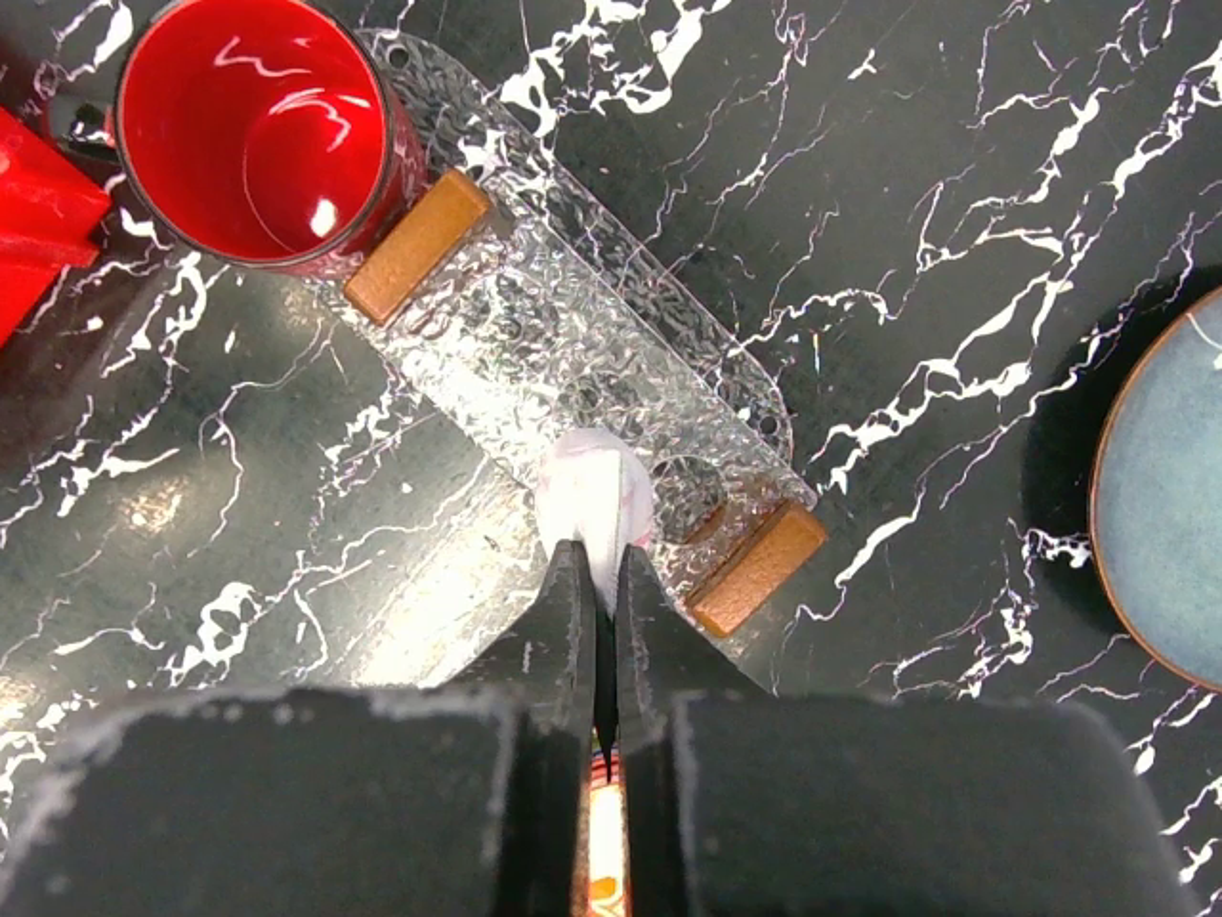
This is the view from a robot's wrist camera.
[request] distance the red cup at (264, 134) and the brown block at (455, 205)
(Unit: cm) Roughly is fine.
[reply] Around 12 cm.
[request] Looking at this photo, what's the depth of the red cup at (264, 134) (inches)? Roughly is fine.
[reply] 12 in.
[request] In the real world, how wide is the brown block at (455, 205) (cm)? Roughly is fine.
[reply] The brown block at (455, 205): about 2 cm.
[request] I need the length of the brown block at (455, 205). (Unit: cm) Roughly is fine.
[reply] Roughly 6 cm at its longest.
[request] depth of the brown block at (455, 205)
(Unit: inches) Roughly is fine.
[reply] Roughly 10 in from the viewpoint.
